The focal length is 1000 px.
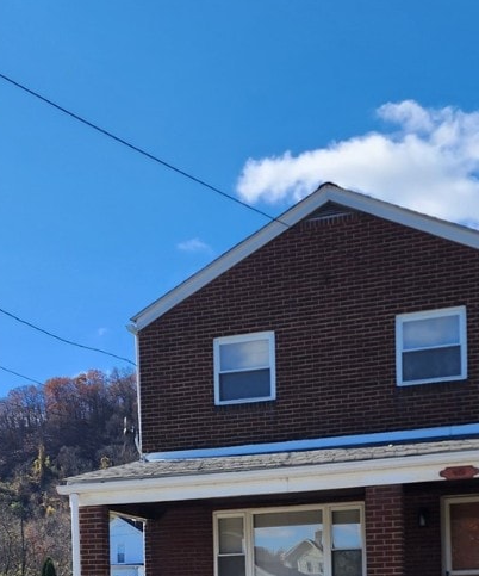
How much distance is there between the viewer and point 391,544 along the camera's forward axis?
11782mm

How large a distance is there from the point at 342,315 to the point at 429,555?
360cm

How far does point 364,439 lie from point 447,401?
1278 mm

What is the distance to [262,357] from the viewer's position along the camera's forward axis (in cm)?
1505

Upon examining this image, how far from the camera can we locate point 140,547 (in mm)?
61897

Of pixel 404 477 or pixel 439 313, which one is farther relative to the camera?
pixel 439 313

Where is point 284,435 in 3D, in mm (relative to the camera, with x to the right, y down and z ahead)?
(655, 2162, 14534)

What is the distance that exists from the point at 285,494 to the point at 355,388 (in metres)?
1.83

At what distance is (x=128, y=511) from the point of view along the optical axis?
1430 centimetres

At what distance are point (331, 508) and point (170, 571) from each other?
2.68 m

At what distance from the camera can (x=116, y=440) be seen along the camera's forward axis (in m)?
75.1

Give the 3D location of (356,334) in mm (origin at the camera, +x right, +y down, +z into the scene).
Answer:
(1693, 672, 14416)

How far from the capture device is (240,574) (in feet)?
47.9

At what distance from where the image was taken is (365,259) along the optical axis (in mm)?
14592

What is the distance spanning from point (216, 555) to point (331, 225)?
5.20m

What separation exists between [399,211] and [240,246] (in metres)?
2.51

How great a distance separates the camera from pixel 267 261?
15261 mm

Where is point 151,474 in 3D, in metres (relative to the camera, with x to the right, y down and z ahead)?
(-1.18, 2.50, 13.31)

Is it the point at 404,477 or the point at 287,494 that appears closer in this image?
the point at 404,477

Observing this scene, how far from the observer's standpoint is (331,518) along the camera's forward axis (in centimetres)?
1425
